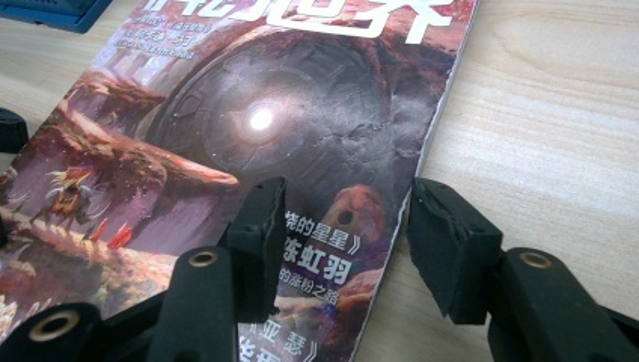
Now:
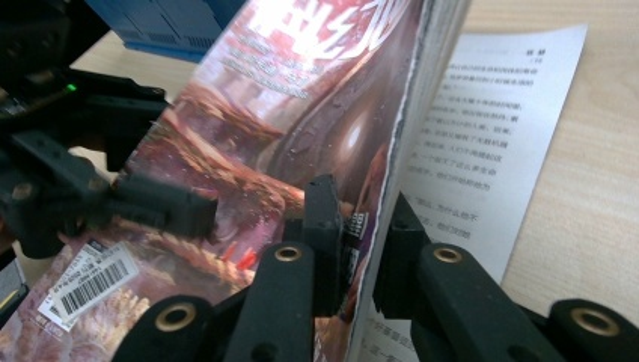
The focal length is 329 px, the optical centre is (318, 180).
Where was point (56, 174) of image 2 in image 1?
moved
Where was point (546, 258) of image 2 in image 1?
hidden
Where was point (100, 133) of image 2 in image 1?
moved
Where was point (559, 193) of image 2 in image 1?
[440, 158]
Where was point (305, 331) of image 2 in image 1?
on the gripper
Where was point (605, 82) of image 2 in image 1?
[476, 34]
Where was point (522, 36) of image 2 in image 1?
out of view
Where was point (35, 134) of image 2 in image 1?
moved
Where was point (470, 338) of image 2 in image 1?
on the gripper
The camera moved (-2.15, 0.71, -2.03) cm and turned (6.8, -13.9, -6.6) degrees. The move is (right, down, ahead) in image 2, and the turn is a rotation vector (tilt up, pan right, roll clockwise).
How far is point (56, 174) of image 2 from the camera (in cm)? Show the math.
In image 1: it moved, so can't triangulate
Depth ≈ 13.3 cm
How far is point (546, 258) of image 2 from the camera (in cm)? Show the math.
In image 1: hidden, so can't triangulate
Depth ≈ 11.6 cm
